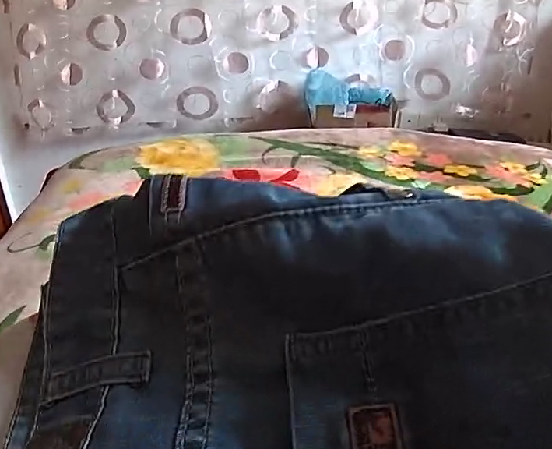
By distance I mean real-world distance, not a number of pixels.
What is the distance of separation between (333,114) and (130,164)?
0.84 meters

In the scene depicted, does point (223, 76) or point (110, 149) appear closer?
point (110, 149)

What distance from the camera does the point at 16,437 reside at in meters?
0.17

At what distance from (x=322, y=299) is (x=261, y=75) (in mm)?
1732

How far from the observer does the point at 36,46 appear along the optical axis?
1.63m

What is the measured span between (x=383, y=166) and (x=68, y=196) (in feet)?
2.24

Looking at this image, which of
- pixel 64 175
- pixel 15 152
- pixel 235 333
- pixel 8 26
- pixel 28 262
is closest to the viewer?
pixel 235 333

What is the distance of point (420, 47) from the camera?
1.77m

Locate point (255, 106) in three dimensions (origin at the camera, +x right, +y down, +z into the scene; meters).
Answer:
(-0.089, -0.463, 1.849)

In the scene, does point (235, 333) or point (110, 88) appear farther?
point (110, 88)

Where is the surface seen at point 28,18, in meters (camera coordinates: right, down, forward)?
(-0.969, -0.842, 1.567)

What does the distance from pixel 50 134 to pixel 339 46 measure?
3.851ft

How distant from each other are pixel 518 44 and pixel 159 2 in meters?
1.40

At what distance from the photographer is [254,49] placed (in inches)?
69.04

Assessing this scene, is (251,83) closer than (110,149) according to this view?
No

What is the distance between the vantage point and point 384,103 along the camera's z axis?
1.75 meters

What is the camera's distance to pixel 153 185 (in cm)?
20.8

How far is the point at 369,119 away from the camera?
167.5 centimetres

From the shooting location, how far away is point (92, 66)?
1.70m

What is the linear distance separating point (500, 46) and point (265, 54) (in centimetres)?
92.9

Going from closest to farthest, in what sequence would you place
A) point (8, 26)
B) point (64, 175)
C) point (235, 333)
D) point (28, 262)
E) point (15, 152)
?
1. point (235, 333)
2. point (28, 262)
3. point (64, 175)
4. point (8, 26)
5. point (15, 152)

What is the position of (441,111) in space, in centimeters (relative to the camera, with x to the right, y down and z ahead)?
(65.2, -49.0, 186.9)

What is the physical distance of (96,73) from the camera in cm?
171.9
